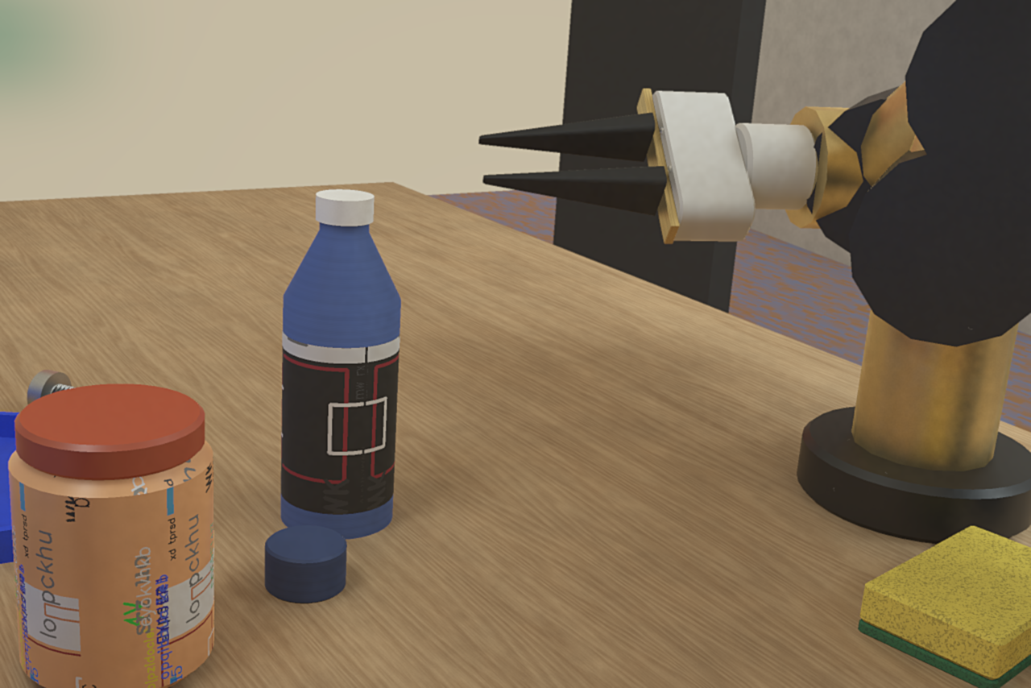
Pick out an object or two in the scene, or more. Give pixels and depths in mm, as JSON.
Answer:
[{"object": "jar", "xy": [113, 537], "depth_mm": 505}]

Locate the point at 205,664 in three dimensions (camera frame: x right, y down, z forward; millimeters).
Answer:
(-137, 142, 565)

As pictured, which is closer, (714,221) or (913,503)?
(913,503)

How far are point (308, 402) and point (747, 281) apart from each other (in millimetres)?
4036

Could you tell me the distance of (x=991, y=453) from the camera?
765mm

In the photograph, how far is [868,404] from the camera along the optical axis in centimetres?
76.6

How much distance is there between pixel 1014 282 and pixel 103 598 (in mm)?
486

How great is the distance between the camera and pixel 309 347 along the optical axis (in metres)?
0.657

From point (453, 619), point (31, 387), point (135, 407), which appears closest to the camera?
point (135, 407)

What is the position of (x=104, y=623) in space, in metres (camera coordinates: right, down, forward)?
(-0.166, 0.113, 0.515)

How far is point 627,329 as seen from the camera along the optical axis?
1104 millimetres

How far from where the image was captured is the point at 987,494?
0.723m

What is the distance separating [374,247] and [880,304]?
0.284 metres

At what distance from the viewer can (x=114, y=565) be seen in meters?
0.509

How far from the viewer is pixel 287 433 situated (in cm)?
68.3

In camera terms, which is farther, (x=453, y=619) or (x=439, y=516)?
(x=439, y=516)

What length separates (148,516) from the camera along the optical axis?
50.9cm

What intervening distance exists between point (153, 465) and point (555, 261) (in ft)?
2.786
